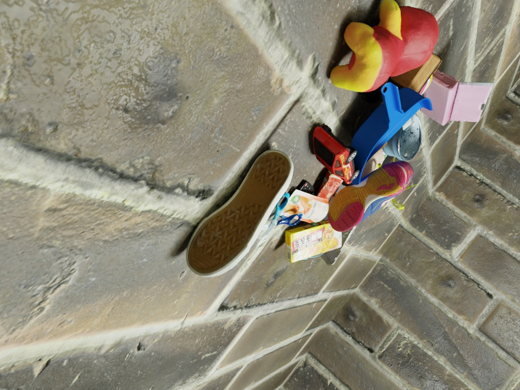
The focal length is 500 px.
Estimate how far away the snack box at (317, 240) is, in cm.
119.9
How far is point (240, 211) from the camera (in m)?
0.767
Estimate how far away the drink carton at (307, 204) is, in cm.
106.0
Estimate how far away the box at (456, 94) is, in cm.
133.1
